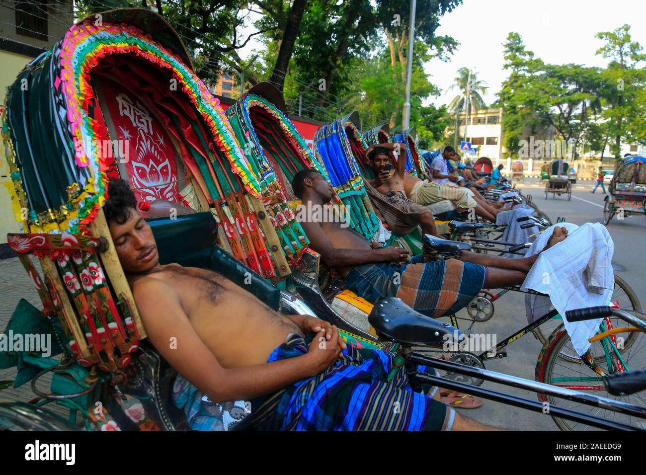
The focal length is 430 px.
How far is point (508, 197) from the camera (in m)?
6.723
